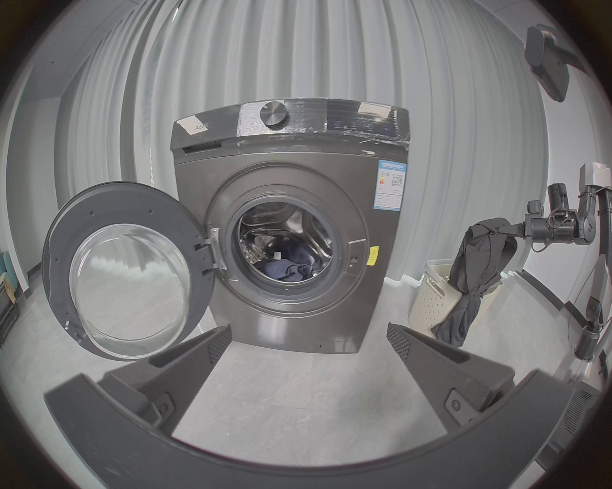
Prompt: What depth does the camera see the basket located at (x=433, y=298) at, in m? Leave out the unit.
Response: 0.565

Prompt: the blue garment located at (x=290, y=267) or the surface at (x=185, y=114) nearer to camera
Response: blue garment located at (x=290, y=267)

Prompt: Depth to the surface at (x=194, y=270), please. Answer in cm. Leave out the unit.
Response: 38.8

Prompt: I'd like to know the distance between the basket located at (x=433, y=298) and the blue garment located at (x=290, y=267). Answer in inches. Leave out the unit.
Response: 23.8

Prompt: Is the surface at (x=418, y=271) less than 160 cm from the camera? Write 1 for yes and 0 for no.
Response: 1

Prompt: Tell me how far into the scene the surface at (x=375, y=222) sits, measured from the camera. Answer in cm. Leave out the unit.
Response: 37.7

